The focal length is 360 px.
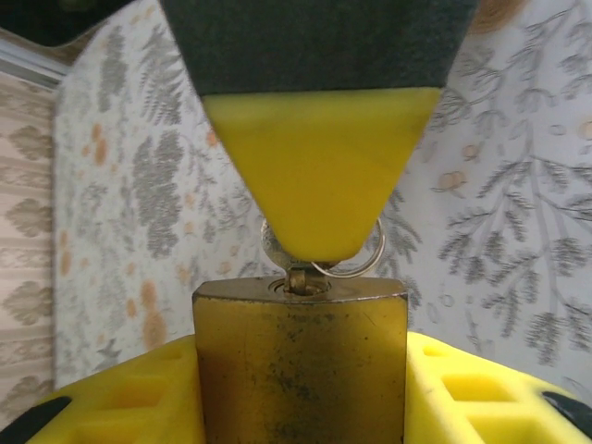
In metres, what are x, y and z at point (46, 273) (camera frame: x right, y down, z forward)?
(-0.413, 0.083, 0.584)

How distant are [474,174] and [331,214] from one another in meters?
0.168

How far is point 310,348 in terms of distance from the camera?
74 millimetres

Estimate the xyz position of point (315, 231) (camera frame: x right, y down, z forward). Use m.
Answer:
(0.003, 0.002, 0.069)

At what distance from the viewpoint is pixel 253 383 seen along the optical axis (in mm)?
72

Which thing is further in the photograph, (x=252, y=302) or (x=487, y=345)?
(x=487, y=345)

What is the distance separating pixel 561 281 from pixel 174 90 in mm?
399

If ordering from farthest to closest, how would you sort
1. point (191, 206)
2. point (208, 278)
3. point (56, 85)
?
point (56, 85) > point (191, 206) > point (208, 278)

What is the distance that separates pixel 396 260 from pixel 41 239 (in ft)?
2.016

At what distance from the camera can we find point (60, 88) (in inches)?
25.33

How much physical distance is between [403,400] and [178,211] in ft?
1.135

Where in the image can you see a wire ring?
(359, 266)

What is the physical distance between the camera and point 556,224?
177 millimetres

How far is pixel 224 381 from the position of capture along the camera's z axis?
0.241 ft

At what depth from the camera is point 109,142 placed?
49.4 centimetres

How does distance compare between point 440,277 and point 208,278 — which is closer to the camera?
point 440,277

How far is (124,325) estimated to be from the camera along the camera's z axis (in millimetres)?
419

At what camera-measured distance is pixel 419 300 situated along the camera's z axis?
0.702 ft
